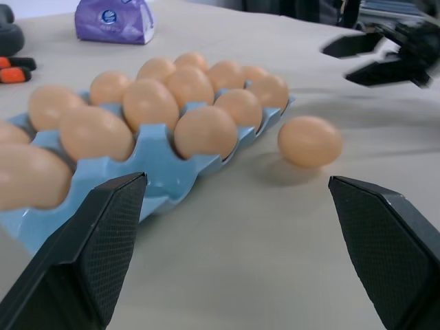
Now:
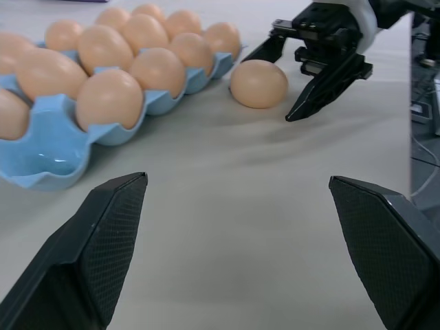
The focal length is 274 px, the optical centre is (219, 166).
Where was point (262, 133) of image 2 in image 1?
[317, 199]
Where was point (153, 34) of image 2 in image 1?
[199, 87]
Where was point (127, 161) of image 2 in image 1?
[168, 231]
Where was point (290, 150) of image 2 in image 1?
hidden
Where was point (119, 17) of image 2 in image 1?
[164, 68]
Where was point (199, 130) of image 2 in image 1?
[246, 194]
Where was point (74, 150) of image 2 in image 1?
hidden
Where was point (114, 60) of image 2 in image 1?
[159, 116]
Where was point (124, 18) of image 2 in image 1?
[168, 69]
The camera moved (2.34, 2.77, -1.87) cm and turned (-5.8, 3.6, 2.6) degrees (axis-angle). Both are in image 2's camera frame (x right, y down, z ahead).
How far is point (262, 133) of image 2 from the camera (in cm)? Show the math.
In image 1: (317, 199)
Lens distortion: small
With the camera's turn undone = (317, 199) rotated by (5.8, -3.6, -2.6) degrees = (298, 167)
Shift in x = 298 - 262 = 36 px
Pixels from centre = 298 - 219 = 79 px
Depth = (focal length · move right - pixels from centre · move ahead) / shift = (274 · 2.34 - 79 · (-1.87)) / 36 = (641.16 - (-147.73)) / 36 = 788.89 / 36 = 21.9 cm
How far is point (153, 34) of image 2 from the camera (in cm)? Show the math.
In image 1: (199, 87)
Lens distortion: small
With the camera's turn undone = (199, 87) rotated by (5.8, -3.6, -2.6) degrees = (176, 57)
Shift in x = 176 - 153 = 23 px
Pixels from centre = 176 - 219 = -43 px
Depth = (focal length · move right - pixels from centre · move ahead) / shift = (274 · 2.34 - (-43) · (-1.87)) / 23 = (641.16 - 80.41) / 23 = 560.75 / 23 = 24.4 cm
